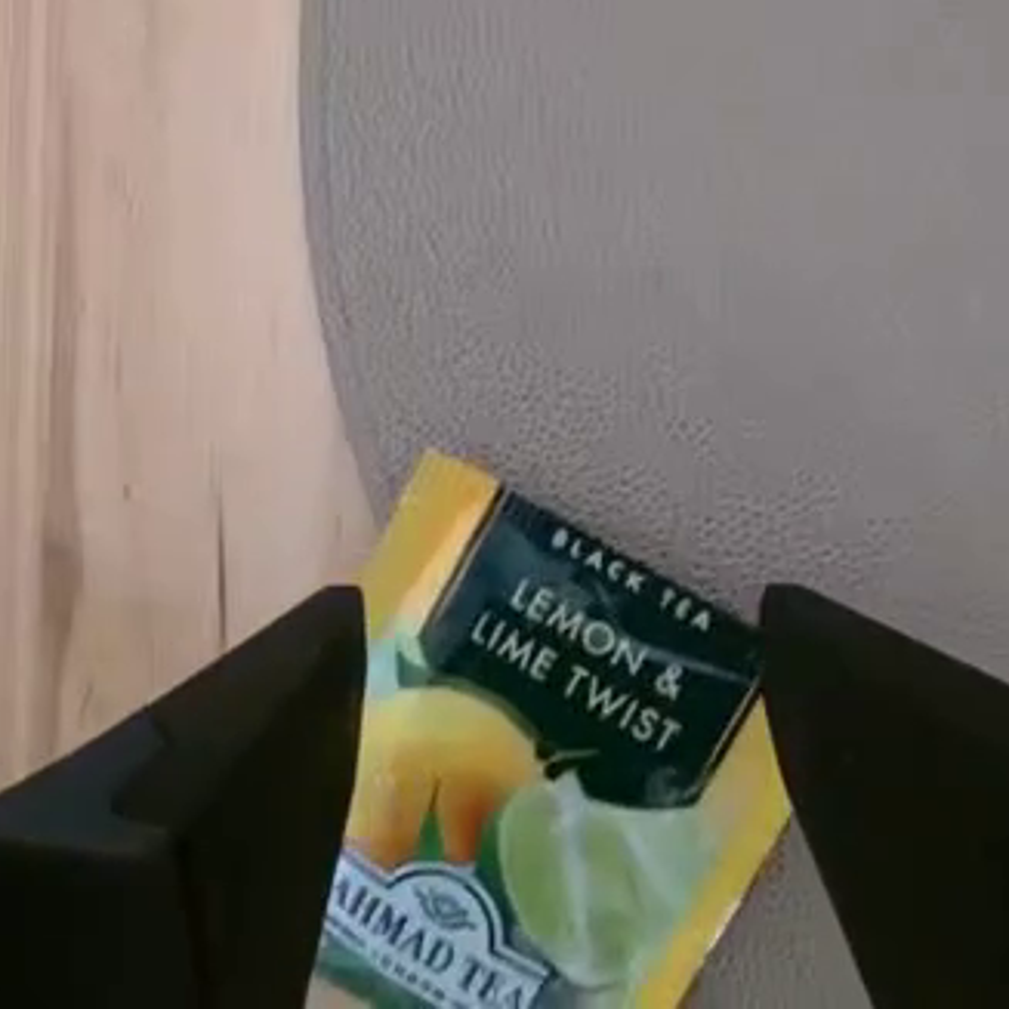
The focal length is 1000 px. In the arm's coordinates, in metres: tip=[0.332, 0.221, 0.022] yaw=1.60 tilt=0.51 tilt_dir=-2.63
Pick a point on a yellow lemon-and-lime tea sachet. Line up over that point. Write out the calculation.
Yellow lemon-and-lime tea sachet: at (544, 779)
Spot straight below the gripper: (579, 632)
Offset right in the image ≈ -0.004 m
Offset up in the image ≈ -0.017 m
Image right, in the arm's axes = (cos(yaw), sin(yaw)) = (cos(1.60), sin(1.60)) = (-0.029, 1.000)
Image up, in the arm's axes = (-sin(yaw), cos(yaw)) = (-1.000, -0.029)
Move = offset right * image right + offset up * image up = -0.004 * (-0.029, 1.000) + (-0.017) * (-1.000, -0.029) = (0.017, -0.004) m
Target = tip + move = (0.332, 0.221) + (0.017, -0.004) = (0.349, 0.217) m
Distance to move = sqrt(0.017^2 + (-0.004)^2) = 0.017 m
Lined up to begin with (within 0.02 m)? 0.017 < 0.02, so yes
